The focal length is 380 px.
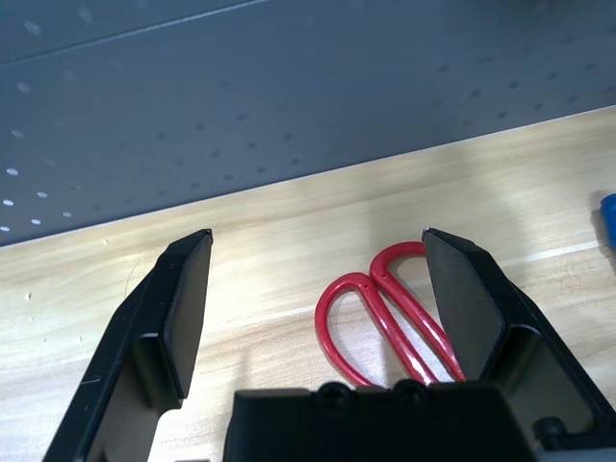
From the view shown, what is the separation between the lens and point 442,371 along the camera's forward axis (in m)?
0.19

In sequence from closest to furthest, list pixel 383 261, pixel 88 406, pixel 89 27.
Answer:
pixel 88 406 → pixel 89 27 → pixel 383 261

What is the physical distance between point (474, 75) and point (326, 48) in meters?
0.09

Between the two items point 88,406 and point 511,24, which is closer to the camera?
point 88,406

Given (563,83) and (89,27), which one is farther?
(563,83)

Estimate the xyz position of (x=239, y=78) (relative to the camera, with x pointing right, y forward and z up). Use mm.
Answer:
(-34, 188, 76)

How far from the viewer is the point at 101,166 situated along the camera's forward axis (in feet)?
0.74

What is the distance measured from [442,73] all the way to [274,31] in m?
0.10

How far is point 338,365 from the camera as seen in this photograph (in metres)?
0.19

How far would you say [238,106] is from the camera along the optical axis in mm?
203

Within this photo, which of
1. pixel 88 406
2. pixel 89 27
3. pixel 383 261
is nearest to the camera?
pixel 88 406

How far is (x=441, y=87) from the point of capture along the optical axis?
8.32 inches

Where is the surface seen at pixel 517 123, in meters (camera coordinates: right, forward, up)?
(0.139, 0.246, 0.071)

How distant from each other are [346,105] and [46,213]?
0.21 meters

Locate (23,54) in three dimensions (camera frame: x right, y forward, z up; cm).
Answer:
(-12.1, 16.0, 7.6)

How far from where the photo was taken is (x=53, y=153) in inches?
8.22

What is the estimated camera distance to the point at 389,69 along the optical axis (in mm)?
197

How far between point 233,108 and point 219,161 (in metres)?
0.04

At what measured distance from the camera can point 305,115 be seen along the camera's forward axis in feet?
0.71

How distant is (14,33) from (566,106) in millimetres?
296

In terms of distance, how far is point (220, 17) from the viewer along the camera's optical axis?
0.525ft

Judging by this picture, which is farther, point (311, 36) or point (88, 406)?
point (311, 36)

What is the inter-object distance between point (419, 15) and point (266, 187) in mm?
141
